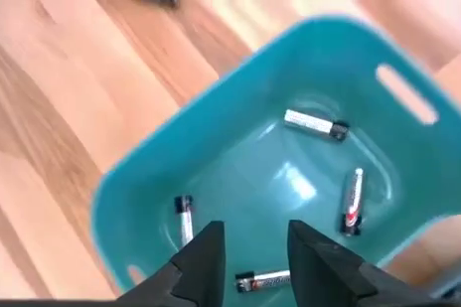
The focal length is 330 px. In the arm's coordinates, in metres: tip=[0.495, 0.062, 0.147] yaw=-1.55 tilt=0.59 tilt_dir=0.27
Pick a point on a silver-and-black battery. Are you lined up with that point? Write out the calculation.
Silver-and-black battery: at (252, 282)
Going straight down, the gripper lands at: (264, 244)
Error right in the picture: about -0.009 m
Error up in the picture: about -0.028 m
Picture right, in the arm's axes = (cos(yaw), sin(yaw)) = (cos(-1.55), sin(-1.55)) = (0.021, -1.000)
Picture up, in the arm's axes = (-sin(yaw), cos(yaw)) = (1.000, 0.021)
Move = error right * picture right + error up * picture up = -0.009 * (0.021, -1.000) + (-0.028) * (1.000, 0.021) = (-0.028, 0.008) m
Goal = tip + move = (0.495, 0.062) + (-0.028, 0.008) = (0.467, 0.070) m
Distance to move = sqrt((-0.028)^2 + 0.008^2) = 0.029 m
Lined up (within 0.02 m)? 0.029 >= 0.02, so no
